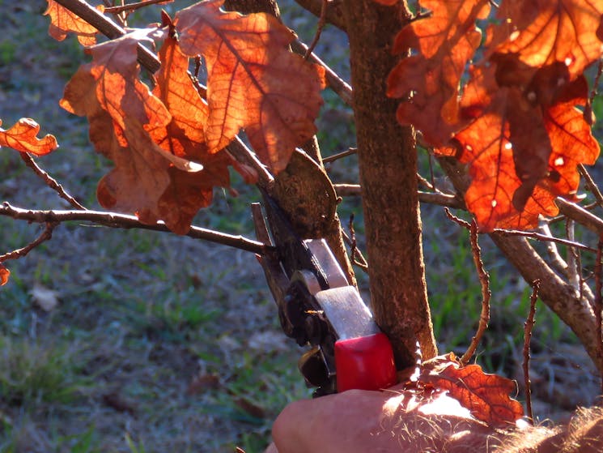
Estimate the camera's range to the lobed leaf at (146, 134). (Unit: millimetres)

562 mm.

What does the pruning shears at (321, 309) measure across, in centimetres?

5.0 cm.

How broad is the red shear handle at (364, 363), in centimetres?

3.0 cm.

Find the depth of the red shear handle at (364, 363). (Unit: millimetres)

672 mm.

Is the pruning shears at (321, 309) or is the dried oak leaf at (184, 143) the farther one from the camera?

The pruning shears.

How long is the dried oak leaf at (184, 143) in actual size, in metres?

0.094 m.

